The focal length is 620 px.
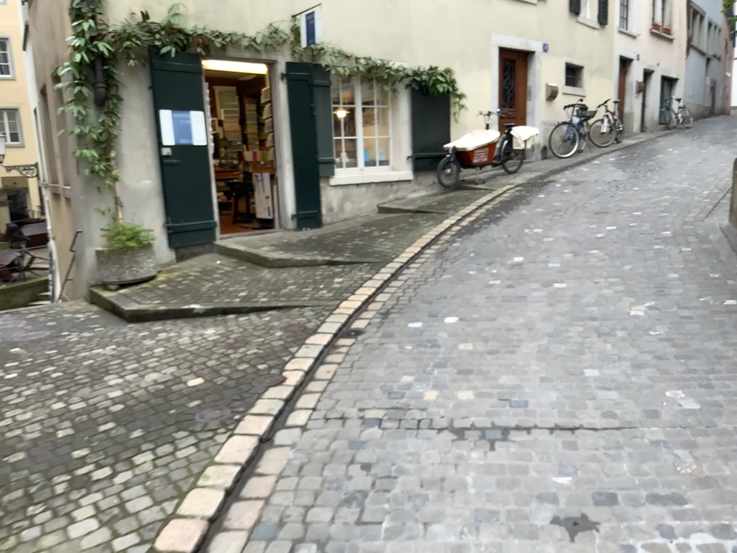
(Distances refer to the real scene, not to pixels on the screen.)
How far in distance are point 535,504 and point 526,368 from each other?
1318 mm

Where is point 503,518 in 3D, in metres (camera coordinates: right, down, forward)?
(0.54, 0.91, 2.34)

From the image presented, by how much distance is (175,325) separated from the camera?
4.99 meters

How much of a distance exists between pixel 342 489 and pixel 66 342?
125 inches

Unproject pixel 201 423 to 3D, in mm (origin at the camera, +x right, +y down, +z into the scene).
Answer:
(-841, 767, 3240)

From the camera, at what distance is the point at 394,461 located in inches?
111

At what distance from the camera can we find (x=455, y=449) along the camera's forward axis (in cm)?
286

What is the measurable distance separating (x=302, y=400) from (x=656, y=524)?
189 cm

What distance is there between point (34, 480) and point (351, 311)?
266cm

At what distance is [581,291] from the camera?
4906mm

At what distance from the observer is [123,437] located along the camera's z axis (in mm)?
3162

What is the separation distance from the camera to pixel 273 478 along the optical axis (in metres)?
2.76

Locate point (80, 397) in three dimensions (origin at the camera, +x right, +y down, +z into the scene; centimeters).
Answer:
(-169, 73, 372)

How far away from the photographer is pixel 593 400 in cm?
319

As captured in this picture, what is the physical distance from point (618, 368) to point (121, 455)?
2696 mm

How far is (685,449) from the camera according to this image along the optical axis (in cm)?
269

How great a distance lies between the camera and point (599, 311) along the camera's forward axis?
444 cm

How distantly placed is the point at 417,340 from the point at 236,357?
1.24 m
